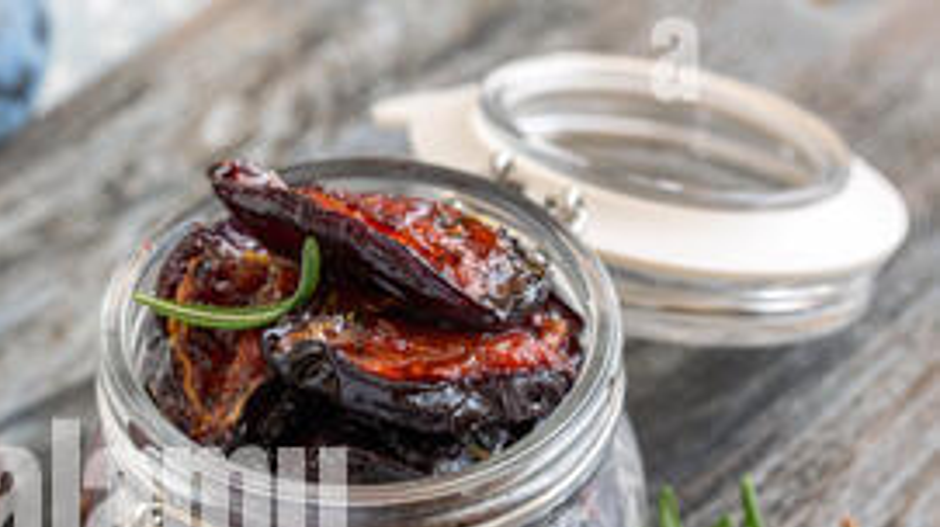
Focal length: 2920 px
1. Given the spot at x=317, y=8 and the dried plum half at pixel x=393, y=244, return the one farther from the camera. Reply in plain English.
That's the spot at x=317, y=8.
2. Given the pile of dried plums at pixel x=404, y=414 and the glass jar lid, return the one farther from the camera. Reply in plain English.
That's the glass jar lid.
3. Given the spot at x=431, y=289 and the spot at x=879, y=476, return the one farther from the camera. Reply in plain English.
That's the spot at x=879, y=476.
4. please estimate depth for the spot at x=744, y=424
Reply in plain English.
Around 54.9cm.
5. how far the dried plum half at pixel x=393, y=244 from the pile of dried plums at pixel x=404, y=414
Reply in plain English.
~2.6cm
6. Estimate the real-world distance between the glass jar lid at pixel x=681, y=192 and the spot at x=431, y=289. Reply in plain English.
Approximately 10.8cm.
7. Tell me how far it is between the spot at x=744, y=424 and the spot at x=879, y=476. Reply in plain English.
Somewhere around 2.7cm.
